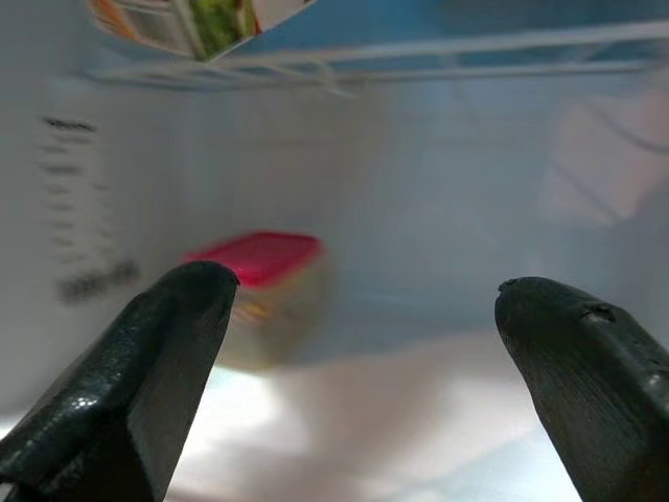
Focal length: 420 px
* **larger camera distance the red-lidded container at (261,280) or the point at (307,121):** the point at (307,121)
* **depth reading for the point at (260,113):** 317 mm
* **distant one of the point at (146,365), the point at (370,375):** the point at (370,375)
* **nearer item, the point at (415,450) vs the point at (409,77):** the point at (415,450)
